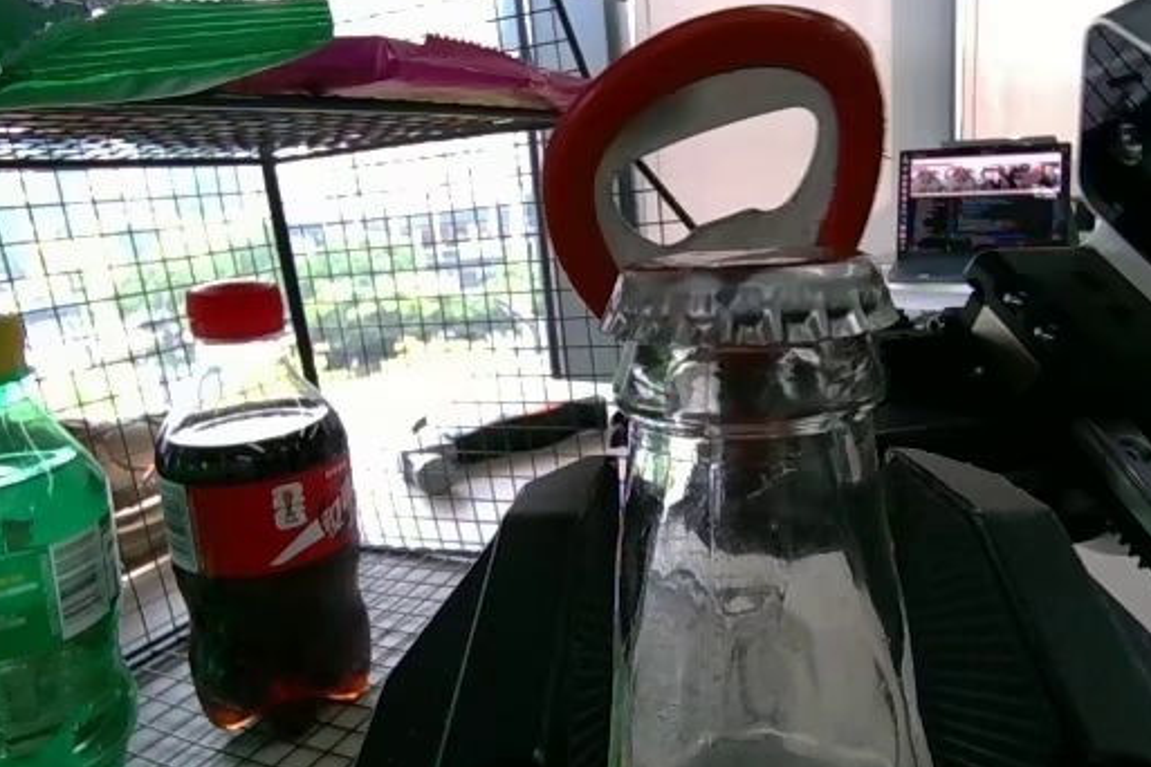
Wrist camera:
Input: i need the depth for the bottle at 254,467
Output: 11.2 in
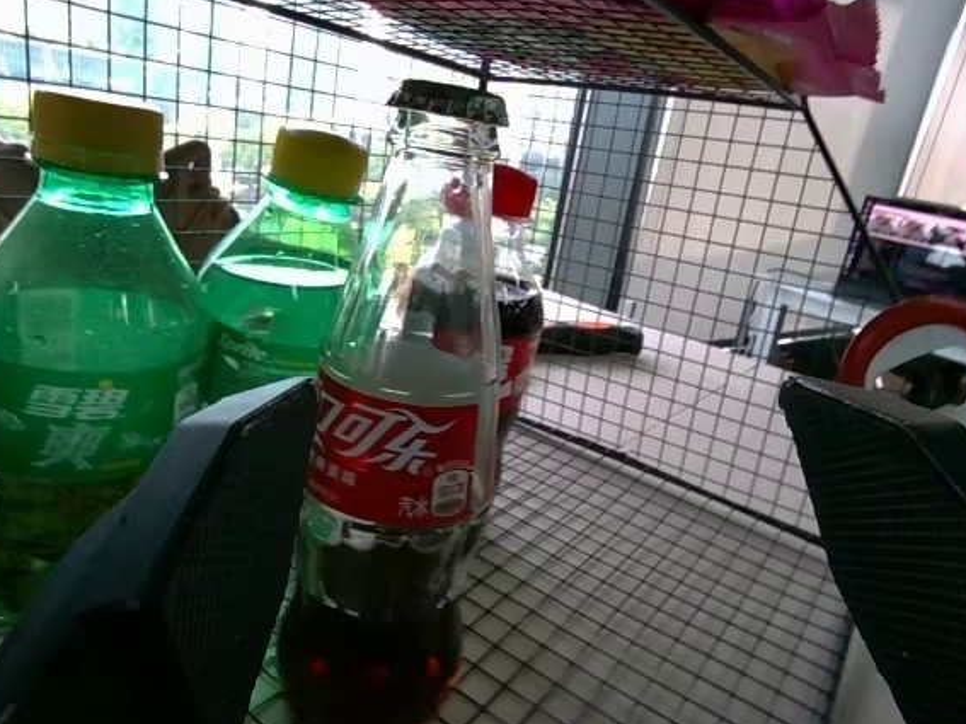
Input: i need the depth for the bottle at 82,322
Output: 6.6 in
